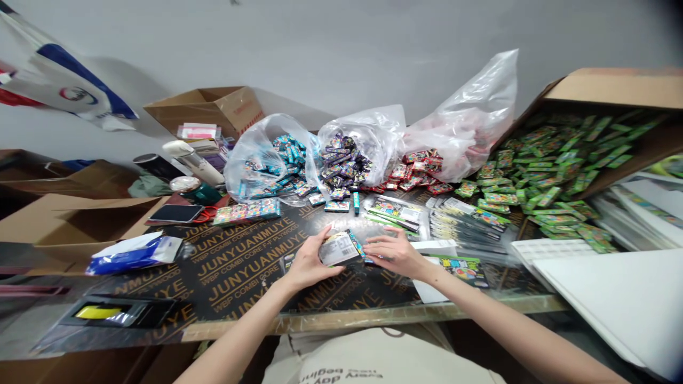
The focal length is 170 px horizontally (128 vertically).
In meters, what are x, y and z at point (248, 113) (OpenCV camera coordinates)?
(-0.478, -0.509, 0.829)

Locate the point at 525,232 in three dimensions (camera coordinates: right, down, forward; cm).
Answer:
(55.2, 16.9, 51.3)

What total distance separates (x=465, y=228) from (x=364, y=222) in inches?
11.93

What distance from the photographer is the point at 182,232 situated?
21.54 inches

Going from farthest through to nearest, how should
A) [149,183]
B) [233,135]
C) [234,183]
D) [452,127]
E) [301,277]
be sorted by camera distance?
[149,183], [233,135], [234,183], [452,127], [301,277]

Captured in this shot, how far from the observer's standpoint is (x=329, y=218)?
550mm

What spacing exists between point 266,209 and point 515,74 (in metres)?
0.971

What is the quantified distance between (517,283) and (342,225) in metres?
0.468

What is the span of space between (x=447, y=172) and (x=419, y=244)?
0.342 m

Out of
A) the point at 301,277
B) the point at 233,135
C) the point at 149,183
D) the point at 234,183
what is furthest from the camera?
the point at 149,183

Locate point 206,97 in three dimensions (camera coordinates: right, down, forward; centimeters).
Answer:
(-75.3, -67.6, 91.0)

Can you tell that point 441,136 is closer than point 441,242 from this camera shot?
No

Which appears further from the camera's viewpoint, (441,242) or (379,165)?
(379,165)

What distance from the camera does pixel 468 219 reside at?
0.528m

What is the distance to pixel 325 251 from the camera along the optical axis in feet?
1.188

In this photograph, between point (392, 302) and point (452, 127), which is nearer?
point (392, 302)

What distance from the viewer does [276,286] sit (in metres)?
0.290

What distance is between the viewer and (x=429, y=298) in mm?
379

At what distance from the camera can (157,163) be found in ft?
1.798

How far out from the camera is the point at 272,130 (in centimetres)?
81.0

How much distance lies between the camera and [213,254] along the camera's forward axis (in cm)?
47.4

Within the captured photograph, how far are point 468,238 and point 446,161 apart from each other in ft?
1.023

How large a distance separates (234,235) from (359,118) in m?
0.657
